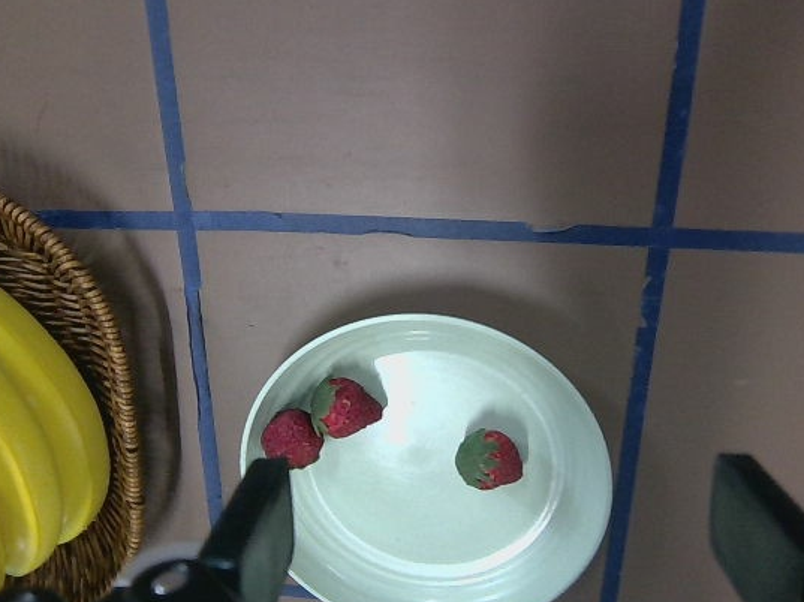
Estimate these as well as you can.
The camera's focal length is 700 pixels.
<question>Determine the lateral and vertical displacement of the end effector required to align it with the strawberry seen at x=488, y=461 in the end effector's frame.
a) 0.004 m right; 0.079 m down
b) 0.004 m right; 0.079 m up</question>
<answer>a)</answer>
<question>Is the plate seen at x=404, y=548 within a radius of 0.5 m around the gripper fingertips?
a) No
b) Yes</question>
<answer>b)</answer>
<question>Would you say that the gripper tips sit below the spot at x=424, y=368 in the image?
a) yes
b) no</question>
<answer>a)</answer>
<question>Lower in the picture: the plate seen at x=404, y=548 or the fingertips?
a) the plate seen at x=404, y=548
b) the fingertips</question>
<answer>a)</answer>
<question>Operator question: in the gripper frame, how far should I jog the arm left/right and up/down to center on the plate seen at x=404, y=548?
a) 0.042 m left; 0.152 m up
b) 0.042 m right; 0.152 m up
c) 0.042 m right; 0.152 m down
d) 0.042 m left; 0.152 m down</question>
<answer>d)</answer>
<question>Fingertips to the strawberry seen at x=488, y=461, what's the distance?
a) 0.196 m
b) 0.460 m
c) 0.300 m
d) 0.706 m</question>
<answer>a)</answer>
